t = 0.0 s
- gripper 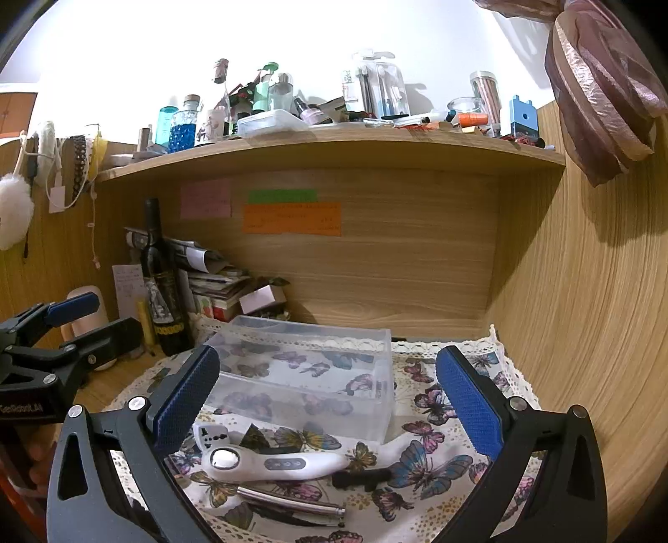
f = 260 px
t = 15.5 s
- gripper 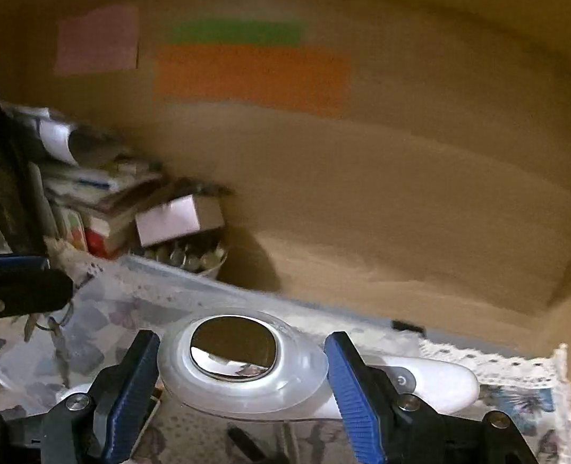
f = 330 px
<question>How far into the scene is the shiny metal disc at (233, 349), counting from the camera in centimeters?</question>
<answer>It's roughly 10.7 cm from the lens.</answer>
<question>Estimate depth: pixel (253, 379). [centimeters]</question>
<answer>It's 10.1 cm away.</answer>
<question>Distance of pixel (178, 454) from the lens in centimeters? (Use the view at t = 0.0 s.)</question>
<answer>That's 20.9 cm.</answer>
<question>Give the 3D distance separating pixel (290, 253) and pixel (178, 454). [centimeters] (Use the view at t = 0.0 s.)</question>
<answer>Straight line: 41.4 cm.</answer>
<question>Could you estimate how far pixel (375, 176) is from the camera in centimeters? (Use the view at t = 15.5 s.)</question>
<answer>Looks like 32.2 cm.</answer>
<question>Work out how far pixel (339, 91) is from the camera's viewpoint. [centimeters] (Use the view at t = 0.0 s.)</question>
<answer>42.3 cm from the camera.</answer>
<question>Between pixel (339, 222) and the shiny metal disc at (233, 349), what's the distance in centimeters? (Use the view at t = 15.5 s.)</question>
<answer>Around 26.0 cm, point to point.</answer>
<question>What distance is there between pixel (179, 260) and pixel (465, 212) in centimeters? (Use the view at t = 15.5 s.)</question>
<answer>30.2 cm</answer>
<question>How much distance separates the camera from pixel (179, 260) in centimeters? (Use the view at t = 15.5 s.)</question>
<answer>31.4 cm or so.</answer>
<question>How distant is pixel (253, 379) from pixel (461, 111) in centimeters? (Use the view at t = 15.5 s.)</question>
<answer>Around 30.1 cm.</answer>
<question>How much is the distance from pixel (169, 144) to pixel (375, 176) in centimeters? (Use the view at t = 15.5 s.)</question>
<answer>I'd say 23.2 cm.</answer>
